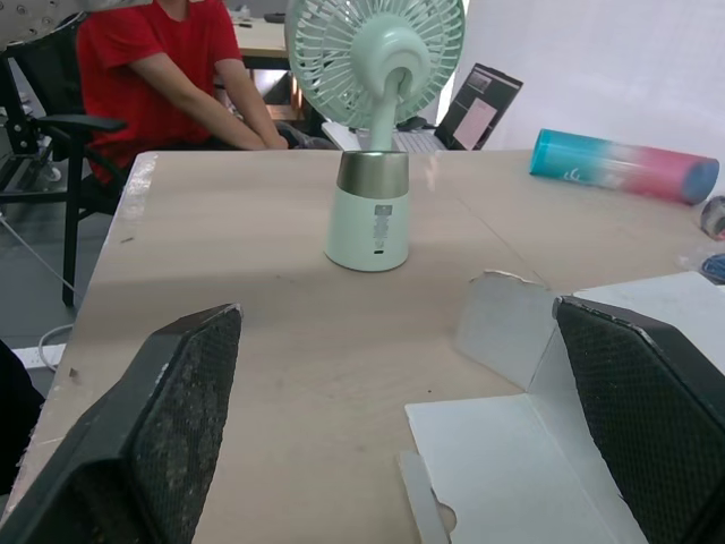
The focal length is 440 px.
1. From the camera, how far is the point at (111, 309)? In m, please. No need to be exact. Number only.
0.33
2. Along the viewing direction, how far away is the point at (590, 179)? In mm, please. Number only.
617
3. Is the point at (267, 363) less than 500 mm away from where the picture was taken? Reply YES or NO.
YES
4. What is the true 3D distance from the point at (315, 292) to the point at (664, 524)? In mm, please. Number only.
309
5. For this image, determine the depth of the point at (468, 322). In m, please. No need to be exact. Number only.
0.30
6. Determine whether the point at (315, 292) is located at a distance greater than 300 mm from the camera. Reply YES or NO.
YES
